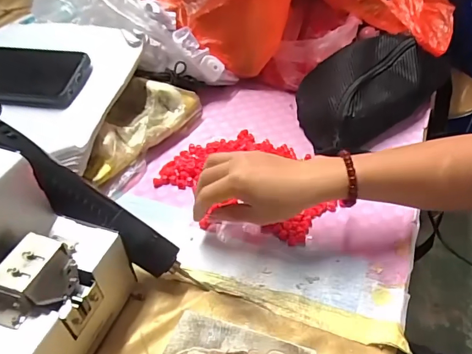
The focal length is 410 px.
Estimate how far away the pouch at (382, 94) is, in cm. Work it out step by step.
Opposite edges: (314, 151), (445, 57)
Real span ≈ 22.1 cm
Span in pixels = √((445 − 314)² + (151 − 57)²) = 161 px
Depth = focal length × real span ÷ span in pixels = 410 × 22.1 ÷ 161 = 56.3 cm
